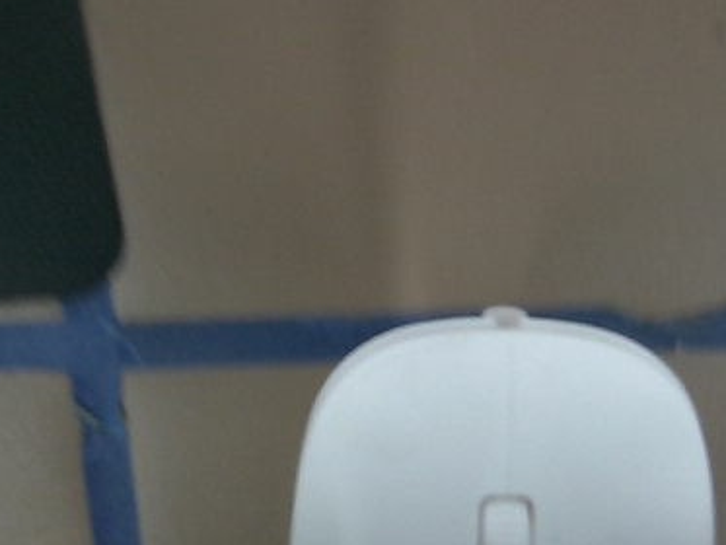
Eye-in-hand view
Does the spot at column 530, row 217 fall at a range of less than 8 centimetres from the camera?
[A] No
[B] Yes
[A] No
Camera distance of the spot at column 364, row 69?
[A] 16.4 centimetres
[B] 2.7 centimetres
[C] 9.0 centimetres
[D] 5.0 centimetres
[A] 16.4 centimetres
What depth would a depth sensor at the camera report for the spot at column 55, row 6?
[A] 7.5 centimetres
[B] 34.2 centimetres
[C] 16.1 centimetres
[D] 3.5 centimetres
[C] 16.1 centimetres
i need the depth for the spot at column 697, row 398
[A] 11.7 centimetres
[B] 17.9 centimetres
[B] 17.9 centimetres
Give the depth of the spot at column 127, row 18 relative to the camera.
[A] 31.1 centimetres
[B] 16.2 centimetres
[B] 16.2 centimetres
